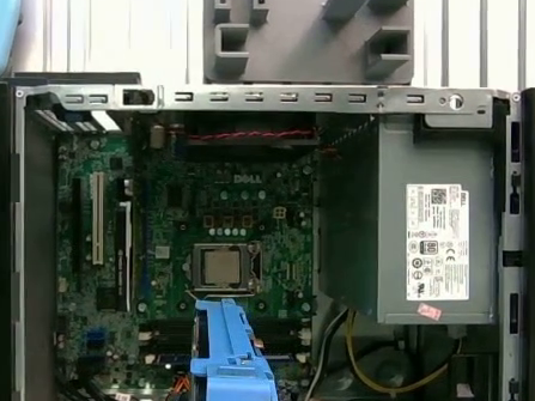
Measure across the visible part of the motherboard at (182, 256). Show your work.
Actual size ≈ 24.3 cm
Edges: (59, 256), (312, 256)
Size in the image = 312 − 59 = 253 px
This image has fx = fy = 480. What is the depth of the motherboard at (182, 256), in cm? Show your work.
Distance from the camera = focal length × actual size / size in the image = 480 × 24.3 / 253 = 46.1 cm
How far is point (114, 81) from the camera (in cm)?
30.7
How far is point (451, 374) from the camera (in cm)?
31.8
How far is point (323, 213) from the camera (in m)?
0.452
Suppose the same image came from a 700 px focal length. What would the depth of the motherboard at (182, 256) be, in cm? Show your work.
Distance from the camera = focal length × actual size / size in the image = 700 × 24.3 / 253 = 67.2 cm
